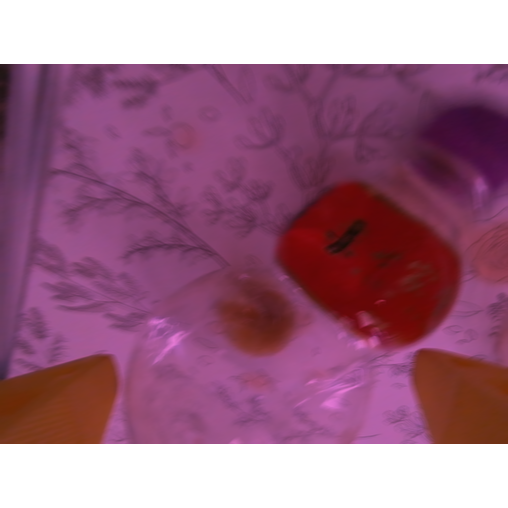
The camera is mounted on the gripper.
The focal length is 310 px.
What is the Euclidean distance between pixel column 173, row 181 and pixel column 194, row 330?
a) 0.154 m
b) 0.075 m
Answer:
b) 0.075 m
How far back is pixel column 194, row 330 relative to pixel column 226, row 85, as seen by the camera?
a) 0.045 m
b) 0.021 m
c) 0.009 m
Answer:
a) 0.045 m
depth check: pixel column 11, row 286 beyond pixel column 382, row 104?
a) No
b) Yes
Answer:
b) Yes
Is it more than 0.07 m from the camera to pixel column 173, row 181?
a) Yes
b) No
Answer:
a) Yes
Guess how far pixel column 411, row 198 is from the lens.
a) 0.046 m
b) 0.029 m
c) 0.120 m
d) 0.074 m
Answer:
c) 0.120 m
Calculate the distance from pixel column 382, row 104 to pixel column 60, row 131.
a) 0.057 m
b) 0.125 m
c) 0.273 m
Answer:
b) 0.125 m
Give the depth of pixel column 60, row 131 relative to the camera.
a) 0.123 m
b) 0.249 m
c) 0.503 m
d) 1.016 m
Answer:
a) 0.123 m
